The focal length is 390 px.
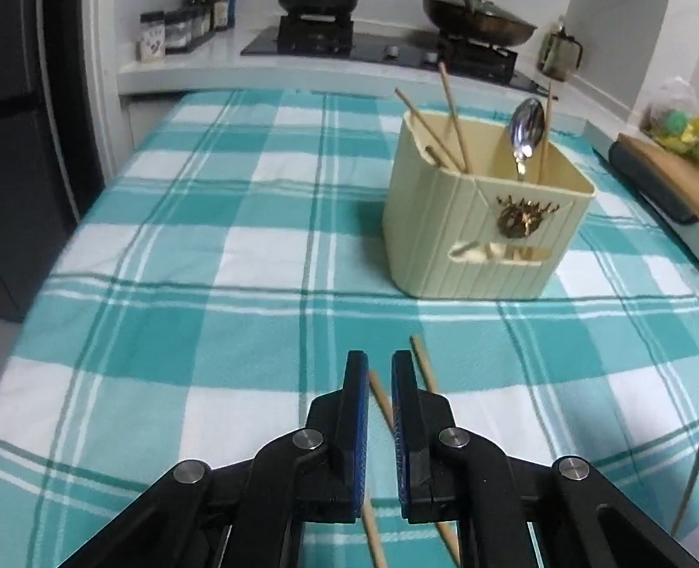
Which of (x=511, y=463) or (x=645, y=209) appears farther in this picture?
(x=645, y=209)

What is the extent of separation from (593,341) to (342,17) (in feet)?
2.95

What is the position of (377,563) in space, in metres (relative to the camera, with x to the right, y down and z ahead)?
(0.013, 0.161, 0.179)

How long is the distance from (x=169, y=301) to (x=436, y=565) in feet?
0.90

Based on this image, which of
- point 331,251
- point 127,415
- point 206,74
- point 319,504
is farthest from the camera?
point 206,74

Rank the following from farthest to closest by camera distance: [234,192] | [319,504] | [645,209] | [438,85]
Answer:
[438,85]
[645,209]
[234,192]
[319,504]

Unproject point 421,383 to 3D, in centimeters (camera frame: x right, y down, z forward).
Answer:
(5.2, 7.3, 27.4)

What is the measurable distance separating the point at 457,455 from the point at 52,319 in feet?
1.11

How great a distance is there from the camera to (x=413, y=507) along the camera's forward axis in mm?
66

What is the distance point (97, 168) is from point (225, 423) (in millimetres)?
708

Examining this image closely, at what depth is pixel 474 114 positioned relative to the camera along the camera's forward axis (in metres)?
0.69

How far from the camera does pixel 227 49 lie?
73.3 cm

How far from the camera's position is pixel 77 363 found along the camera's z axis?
241 millimetres

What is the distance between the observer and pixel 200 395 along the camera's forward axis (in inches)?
9.63

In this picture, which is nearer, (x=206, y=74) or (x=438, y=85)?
(x=206, y=74)

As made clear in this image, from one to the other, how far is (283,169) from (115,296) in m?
0.26

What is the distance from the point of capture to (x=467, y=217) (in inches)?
10.68

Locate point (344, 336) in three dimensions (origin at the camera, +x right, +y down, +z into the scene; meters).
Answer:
(-0.004, 0.041, 0.297)

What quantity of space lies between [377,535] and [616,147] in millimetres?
788

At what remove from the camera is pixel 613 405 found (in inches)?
10.41

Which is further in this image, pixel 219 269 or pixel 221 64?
pixel 221 64

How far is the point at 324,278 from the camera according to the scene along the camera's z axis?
1.111 ft

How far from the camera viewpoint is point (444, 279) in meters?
0.32
